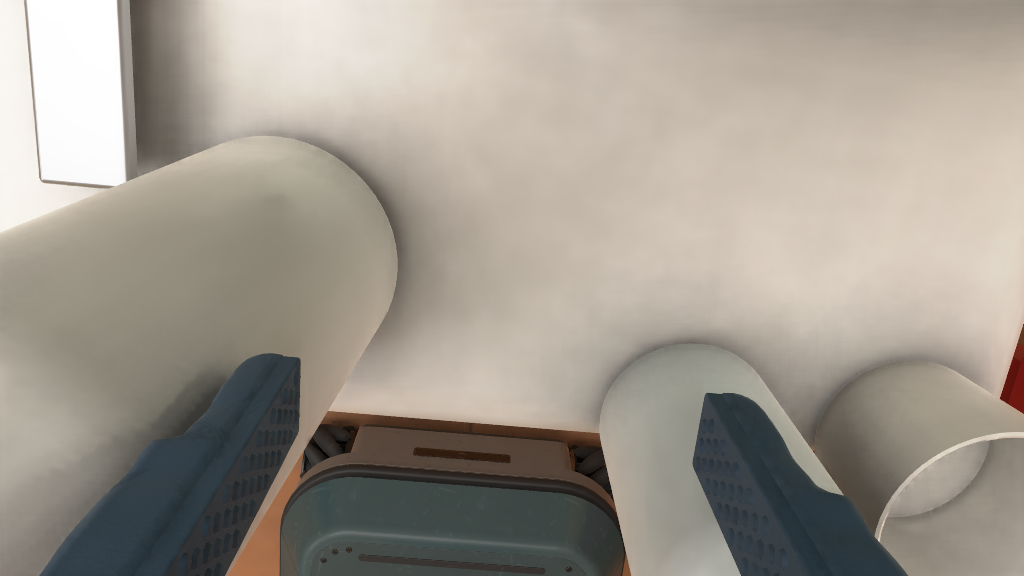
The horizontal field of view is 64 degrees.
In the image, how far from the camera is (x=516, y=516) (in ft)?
3.58

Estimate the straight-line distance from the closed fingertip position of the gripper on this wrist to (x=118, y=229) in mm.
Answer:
91

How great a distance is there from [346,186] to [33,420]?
16.2 cm

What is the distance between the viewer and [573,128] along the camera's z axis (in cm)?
29.8

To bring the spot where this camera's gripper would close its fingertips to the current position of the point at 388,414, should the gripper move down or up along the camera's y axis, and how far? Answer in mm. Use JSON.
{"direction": "down", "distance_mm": 28}

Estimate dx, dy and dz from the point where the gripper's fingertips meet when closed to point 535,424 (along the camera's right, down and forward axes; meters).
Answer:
(0.012, 0.033, 0.179)

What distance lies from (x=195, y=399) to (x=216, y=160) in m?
0.11

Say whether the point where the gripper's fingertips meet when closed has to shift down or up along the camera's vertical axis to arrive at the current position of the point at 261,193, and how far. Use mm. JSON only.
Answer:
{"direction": "up", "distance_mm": 51}

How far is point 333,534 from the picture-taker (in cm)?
105.9

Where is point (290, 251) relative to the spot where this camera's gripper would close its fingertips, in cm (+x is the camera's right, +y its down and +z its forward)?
(-5.6, -3.5, 4.7)

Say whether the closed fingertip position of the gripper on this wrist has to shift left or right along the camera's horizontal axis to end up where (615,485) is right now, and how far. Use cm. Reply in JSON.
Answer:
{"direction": "right", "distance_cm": 3.8}

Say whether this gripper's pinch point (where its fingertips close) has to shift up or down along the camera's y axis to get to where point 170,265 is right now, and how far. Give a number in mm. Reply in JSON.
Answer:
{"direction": "up", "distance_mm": 30}

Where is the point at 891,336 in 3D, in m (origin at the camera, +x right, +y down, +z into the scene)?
(0.151, 0.019, 0.325)

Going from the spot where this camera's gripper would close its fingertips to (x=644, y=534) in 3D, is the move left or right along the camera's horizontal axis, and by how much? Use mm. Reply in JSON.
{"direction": "right", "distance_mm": 41}

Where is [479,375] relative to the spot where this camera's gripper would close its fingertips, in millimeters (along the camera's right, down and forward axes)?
(-11, 10, 162)

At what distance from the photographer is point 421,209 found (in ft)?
1.01

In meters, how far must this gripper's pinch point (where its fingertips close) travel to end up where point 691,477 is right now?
0.10

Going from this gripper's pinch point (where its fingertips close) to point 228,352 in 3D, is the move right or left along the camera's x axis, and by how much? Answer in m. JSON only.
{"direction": "left", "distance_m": 0.055}

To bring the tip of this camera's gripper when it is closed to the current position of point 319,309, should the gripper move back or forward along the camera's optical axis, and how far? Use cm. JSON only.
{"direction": "forward", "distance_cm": 4.8}

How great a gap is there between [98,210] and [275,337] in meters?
0.05
